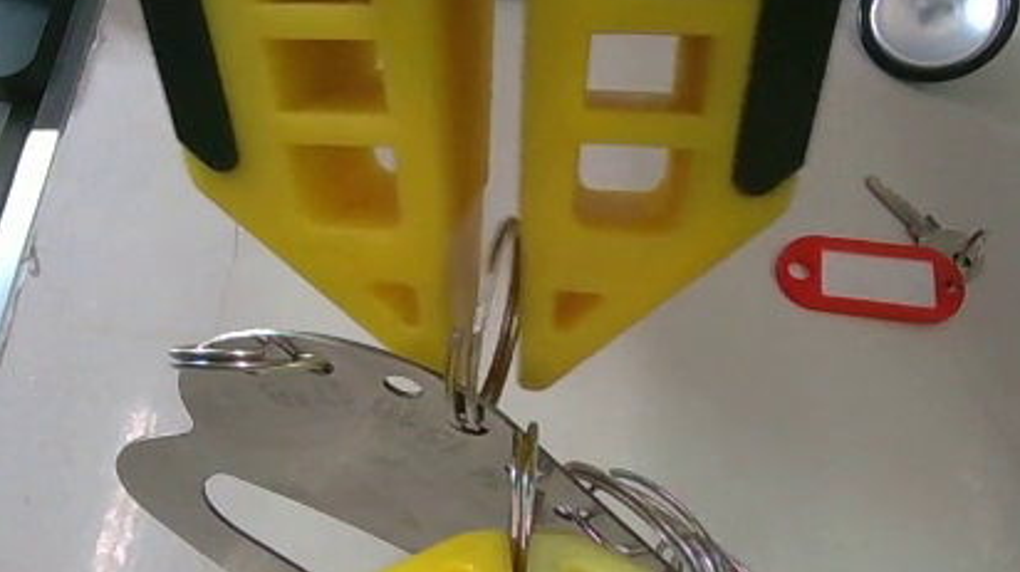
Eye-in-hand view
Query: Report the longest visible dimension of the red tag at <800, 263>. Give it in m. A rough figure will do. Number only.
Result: 0.05
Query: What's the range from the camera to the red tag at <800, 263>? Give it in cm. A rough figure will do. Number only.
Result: 26
